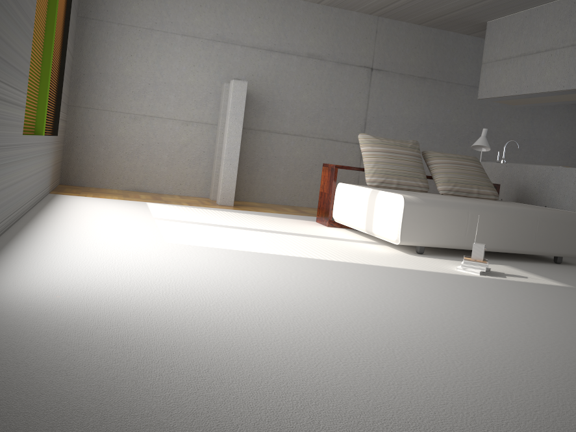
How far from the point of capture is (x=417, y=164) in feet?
21.5

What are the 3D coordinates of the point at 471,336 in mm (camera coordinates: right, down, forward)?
(856, 559, 2720)

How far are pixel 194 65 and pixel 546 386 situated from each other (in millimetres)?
7078

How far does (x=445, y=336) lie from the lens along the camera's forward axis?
2661 mm

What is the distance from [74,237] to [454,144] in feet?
23.6

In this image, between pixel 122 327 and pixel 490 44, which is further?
pixel 490 44

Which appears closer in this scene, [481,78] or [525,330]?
[525,330]

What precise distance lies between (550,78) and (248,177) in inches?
173

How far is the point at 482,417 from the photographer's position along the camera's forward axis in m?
1.82

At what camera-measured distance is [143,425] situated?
1520 millimetres

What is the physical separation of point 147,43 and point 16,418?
728 centimetres

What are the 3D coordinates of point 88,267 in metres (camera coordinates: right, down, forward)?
(-1.10, 0.28, 3.20)

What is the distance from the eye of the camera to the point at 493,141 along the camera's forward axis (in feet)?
32.4

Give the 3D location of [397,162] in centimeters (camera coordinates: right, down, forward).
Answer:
(123, -60, 645)

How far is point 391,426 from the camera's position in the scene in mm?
1681

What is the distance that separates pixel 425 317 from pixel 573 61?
5.33 metres

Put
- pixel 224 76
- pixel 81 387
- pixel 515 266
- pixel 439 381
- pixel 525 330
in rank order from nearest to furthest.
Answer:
pixel 81 387, pixel 439 381, pixel 525 330, pixel 515 266, pixel 224 76

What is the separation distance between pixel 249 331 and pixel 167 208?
14.4 ft

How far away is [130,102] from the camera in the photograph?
804 cm

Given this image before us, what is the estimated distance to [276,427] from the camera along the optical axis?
159cm

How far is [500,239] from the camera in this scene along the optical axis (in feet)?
17.6

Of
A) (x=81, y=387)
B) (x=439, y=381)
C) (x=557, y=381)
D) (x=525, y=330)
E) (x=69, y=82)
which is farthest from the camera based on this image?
(x=69, y=82)

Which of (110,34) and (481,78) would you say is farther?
(481,78)
